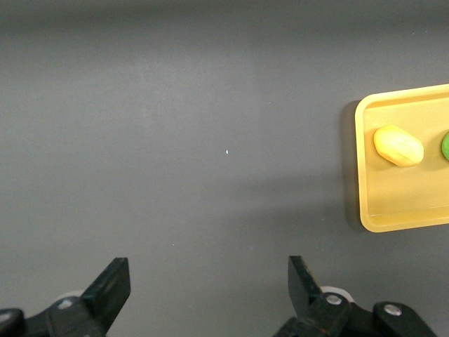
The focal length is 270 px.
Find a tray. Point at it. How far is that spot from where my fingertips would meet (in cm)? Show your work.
Where the fingertips would meet: pixel (209, 274), depth ≈ 16.4 cm
Tray: pixel (401, 198), depth ≈ 53.7 cm
Forward = object depth − fingertip depth = 53.7 − 16.4 = 37.3 cm
Right of the fingertips ≈ 35.9 cm
Down from the fingertips ≈ -0.9 cm
Distance = √(forward² + right² + down²) = √(37.3² + 35.9² + (-0.9)²) = 51.8 cm
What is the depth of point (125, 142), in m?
0.521
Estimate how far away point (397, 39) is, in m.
0.494
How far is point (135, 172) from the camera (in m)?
0.531
